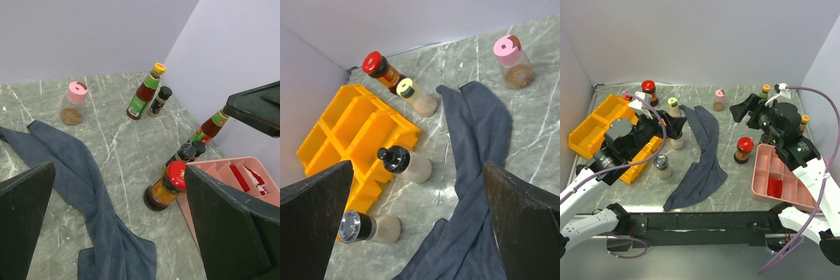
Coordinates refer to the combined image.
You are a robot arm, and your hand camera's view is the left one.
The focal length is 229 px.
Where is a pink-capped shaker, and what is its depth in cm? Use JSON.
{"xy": [72, 103], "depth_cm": 56.9}
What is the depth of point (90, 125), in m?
0.645
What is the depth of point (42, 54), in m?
0.627
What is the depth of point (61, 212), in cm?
47.1
